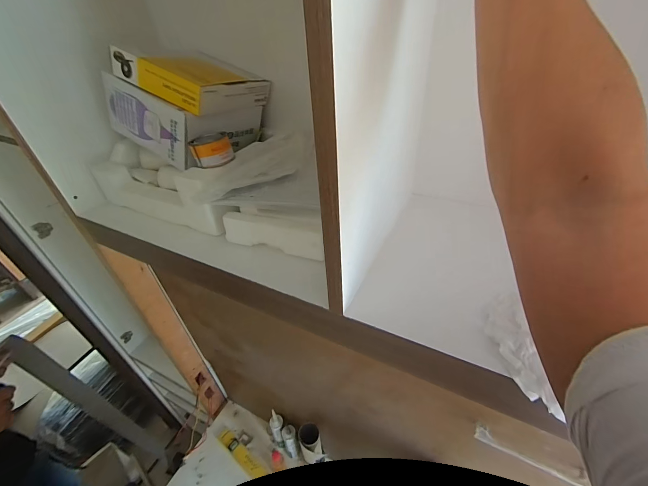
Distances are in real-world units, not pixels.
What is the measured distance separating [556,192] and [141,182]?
734 mm

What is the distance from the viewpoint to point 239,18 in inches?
32.98

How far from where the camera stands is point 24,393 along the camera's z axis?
130.0 cm

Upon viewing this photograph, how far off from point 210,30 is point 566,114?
92.3 centimetres

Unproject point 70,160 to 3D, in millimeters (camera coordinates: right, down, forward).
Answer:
(-541, -175, 639)

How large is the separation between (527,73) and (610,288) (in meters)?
0.15

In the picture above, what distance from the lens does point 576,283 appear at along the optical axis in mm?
182

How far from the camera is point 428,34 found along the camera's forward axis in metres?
0.47

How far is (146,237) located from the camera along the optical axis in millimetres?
711

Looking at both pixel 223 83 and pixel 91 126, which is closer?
pixel 223 83

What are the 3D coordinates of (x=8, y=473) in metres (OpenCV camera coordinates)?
(-0.798, 0.584, 0.758)

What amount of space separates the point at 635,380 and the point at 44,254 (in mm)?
1427

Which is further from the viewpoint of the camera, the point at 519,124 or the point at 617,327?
the point at 519,124

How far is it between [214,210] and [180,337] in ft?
2.25

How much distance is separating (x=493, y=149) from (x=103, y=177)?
765 mm

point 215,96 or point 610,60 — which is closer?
point 610,60

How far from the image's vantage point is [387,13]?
0.31 meters

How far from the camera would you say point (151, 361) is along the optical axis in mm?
1464

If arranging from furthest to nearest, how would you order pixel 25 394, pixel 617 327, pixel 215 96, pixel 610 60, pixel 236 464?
pixel 25 394
pixel 236 464
pixel 215 96
pixel 610 60
pixel 617 327

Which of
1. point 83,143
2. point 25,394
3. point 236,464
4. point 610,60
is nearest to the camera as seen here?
point 610,60

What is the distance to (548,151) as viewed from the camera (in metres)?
0.21

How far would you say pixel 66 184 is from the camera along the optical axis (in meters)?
0.65

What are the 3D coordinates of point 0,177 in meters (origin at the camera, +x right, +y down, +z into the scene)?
(-0.947, -0.189, 0.877)
